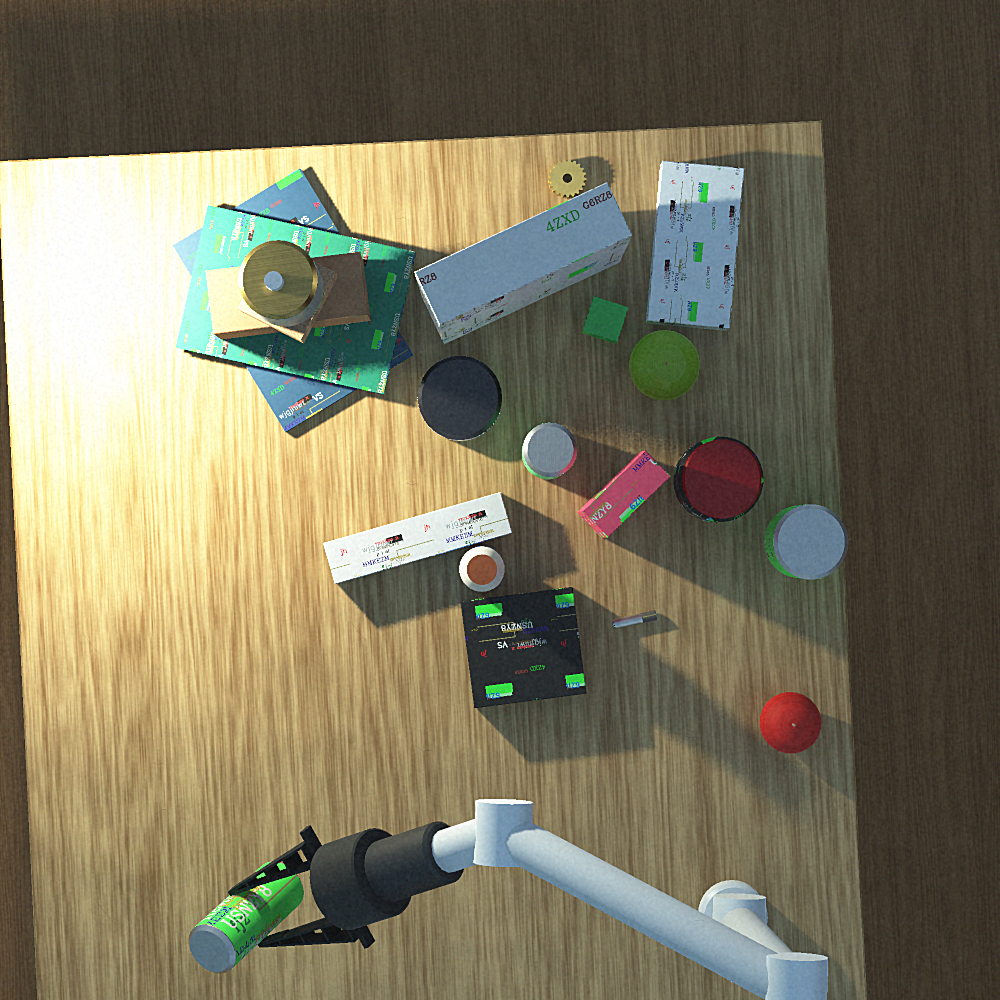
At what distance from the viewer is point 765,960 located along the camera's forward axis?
2608 millimetres

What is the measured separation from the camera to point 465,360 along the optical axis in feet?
10.168

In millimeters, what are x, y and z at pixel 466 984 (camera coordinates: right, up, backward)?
(-34, -492, -3127)

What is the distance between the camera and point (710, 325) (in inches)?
121.86

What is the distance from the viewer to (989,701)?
4060mm

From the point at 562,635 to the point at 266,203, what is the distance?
20.90 inches

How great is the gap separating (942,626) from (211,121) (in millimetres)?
1173

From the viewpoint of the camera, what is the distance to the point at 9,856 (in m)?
4.054

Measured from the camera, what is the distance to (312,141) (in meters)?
4.066

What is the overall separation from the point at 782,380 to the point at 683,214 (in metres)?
0.199

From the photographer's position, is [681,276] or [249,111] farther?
[249,111]

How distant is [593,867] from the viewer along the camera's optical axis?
271.3 cm

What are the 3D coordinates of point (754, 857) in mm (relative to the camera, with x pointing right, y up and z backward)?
(259, -363, -3129)

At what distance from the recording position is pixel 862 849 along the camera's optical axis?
405.7cm

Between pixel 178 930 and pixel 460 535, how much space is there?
0.495 metres

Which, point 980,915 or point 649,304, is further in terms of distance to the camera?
point 980,915
